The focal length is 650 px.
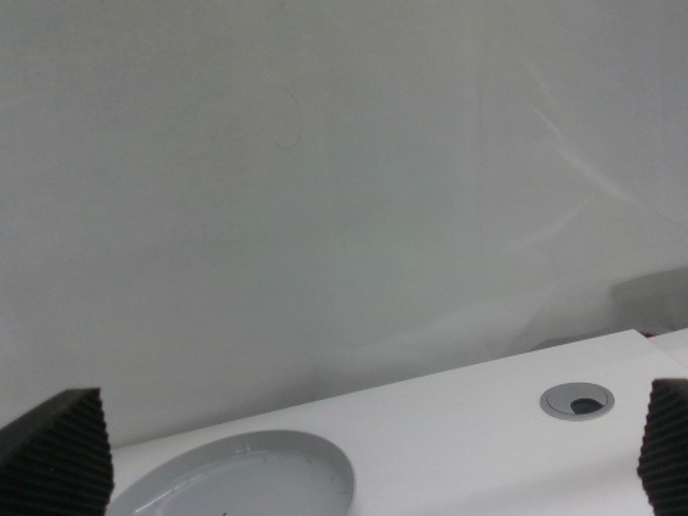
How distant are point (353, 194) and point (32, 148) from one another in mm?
269

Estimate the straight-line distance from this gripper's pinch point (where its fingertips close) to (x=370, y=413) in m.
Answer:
0.462

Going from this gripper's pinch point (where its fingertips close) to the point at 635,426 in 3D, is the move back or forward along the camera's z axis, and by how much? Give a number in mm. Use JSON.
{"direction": "forward", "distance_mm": 357}

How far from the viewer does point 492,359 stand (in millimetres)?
661

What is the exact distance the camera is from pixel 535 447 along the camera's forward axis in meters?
0.474

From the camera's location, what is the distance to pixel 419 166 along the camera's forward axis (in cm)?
59.3

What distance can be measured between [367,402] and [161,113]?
0.308 meters

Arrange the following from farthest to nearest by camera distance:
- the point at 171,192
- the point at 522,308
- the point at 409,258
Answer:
the point at 522,308
the point at 409,258
the point at 171,192

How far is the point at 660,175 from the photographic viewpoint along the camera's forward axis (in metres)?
0.648

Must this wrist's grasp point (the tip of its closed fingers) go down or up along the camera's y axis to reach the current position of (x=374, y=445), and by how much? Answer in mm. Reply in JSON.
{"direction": "down", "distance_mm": 117}

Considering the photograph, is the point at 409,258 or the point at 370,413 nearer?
the point at 370,413

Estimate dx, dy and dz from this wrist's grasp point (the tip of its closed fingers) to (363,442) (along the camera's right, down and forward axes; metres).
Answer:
(0.007, 0.117, 0.405)

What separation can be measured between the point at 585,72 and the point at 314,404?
0.400m

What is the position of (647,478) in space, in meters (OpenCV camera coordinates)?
(0.055, 0.040, 0.118)

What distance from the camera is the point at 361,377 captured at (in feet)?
2.086

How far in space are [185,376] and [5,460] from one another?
0.530 meters

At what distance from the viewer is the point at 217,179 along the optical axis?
1.848ft

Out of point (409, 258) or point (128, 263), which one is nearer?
point (128, 263)

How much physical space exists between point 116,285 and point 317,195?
0.632 ft

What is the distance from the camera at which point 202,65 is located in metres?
0.539

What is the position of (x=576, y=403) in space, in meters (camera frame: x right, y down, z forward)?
(0.188, 0.118, 0.524)

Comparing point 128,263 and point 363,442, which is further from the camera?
point 128,263

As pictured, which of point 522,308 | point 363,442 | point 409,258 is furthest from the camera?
point 522,308

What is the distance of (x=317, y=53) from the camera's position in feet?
1.810

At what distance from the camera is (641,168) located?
64.2 centimetres

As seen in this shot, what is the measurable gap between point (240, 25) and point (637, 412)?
17.30 inches

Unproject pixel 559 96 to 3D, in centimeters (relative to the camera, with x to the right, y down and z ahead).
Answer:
(20.2, -15.1, 60.6)
